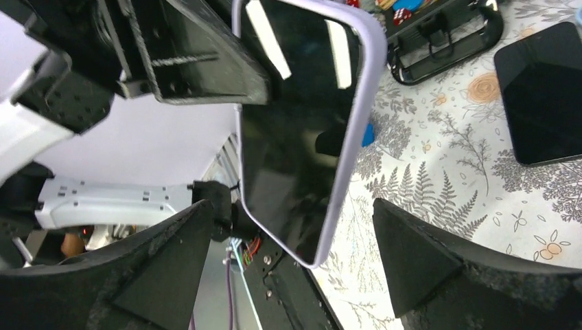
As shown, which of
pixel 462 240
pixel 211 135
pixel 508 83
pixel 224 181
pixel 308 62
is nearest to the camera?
pixel 462 240

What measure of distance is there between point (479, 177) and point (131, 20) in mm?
343

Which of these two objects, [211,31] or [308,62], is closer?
[308,62]

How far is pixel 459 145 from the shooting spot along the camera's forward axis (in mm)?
347

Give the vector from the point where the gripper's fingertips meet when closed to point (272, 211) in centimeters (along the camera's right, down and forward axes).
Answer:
(-1.2, 0.8, 3.3)

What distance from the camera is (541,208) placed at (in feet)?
0.896

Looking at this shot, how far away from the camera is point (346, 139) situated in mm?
115

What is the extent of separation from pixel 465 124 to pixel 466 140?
0.022m

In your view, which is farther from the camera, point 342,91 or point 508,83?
point 508,83

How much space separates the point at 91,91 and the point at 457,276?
0.927ft

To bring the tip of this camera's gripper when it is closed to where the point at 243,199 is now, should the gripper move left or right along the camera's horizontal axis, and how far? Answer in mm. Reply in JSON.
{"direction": "left", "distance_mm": 33}

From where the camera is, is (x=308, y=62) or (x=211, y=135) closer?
(x=308, y=62)

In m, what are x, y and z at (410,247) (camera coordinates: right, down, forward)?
(0.040, 0.027, 0.102)

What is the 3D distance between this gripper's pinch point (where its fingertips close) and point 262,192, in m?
0.037

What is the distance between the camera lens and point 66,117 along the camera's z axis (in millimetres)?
259

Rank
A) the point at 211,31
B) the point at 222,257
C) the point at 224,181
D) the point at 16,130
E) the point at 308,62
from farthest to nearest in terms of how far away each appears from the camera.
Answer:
1. the point at 224,181
2. the point at 222,257
3. the point at 16,130
4. the point at 211,31
5. the point at 308,62

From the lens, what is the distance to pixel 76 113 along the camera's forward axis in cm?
25.7

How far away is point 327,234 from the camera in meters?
0.151

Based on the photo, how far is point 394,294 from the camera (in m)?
0.118

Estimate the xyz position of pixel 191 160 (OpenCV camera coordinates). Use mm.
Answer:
(-273, -21, 794)

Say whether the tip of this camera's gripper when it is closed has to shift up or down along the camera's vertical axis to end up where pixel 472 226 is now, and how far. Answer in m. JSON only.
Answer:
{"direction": "down", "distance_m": 0.043}

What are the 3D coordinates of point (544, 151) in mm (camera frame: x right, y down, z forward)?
(239, -16, 280)

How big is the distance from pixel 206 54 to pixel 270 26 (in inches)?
1.79

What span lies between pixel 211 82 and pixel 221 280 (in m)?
0.531

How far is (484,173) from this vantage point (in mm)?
318

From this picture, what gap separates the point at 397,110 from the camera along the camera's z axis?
0.427 metres

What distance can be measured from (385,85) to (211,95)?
0.364 metres
